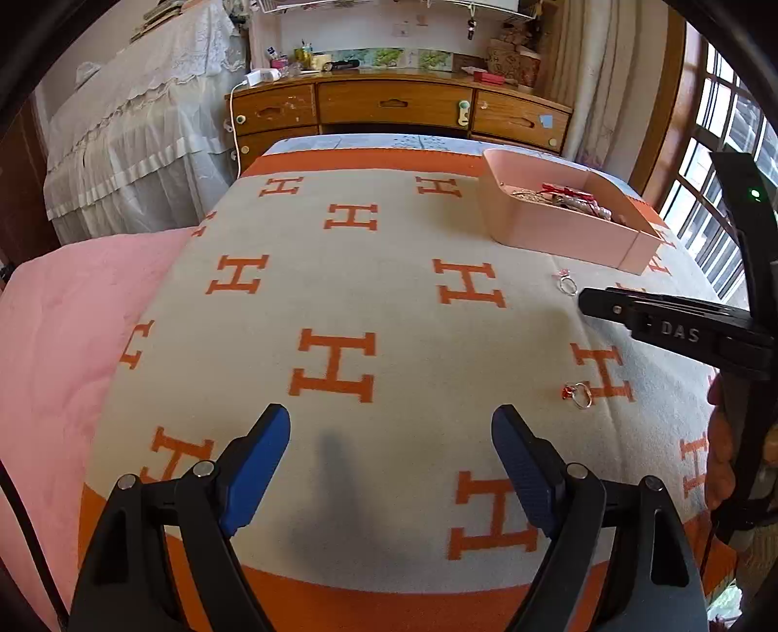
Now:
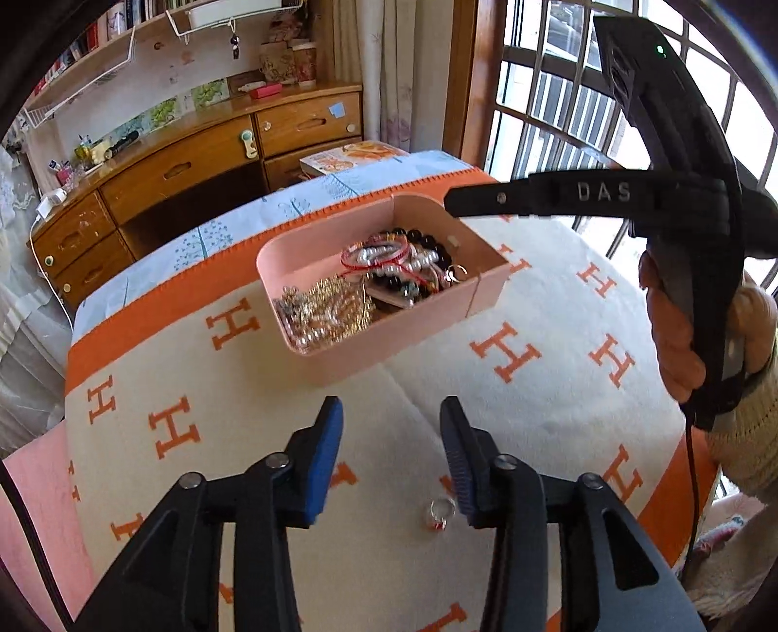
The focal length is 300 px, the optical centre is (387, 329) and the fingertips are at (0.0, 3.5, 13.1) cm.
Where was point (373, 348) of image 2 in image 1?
[551, 236]
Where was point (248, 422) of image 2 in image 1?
[428, 236]
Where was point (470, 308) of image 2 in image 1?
[622, 262]
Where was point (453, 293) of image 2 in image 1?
[619, 228]
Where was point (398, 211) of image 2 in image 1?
[589, 182]
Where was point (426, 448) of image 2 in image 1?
[570, 327]
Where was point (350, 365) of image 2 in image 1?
[529, 240]
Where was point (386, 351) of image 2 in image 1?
[557, 248]
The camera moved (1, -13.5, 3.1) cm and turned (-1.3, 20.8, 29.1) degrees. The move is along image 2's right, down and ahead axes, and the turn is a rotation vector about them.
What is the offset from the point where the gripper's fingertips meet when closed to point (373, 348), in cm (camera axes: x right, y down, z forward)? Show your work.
Match in image 1: (551, 236)
Lens distortion: too large to triangulate
Estimated depth ≈ 20.5 cm
Right of the camera = (x - centre x) · depth / focal length = (373 - 387) · 20.5 / 300 = -1.0 cm
Down from the camera = (y - centre y) · depth / focal length = (348 - 329) · 20.5 / 300 = 1.3 cm
Offset = (right, down, depth) - fingertips = (-1.0, 1.3, 20.5) - (0.0, 3.5, 13.1) = (-1.0, -2.2, 7.4) cm
Between the fingers? no
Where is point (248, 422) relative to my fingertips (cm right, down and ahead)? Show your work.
Match in image 1: (428, 236)
Lens distortion: too large to triangulate
Estimated depth ≈ 19.4 cm
Right of the camera ≈ -10.1 cm
Down from the camera ≈ 6.7 cm
Offset = (right, down, depth) - fingertips = (-10.1, 6.7, 19.4) - (0.0, 3.5, 13.1) = (-10.1, 3.2, 6.3) cm
Between the fingers? no
